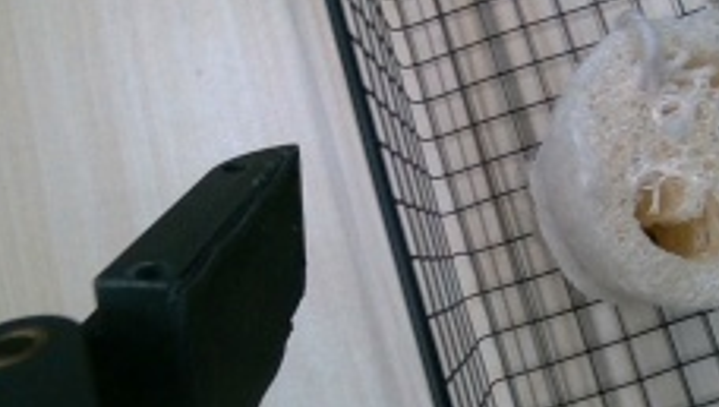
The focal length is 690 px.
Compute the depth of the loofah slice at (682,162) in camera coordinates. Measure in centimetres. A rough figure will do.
Around 13 centimetres
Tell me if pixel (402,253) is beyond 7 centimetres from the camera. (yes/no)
Yes
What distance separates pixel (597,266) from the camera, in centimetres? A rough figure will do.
Around 14 centimetres
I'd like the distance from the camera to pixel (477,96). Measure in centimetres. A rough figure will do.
Around 23 centimetres
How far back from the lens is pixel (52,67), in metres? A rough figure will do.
Around 0.27 metres
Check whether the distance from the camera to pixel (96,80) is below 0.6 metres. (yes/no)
Yes
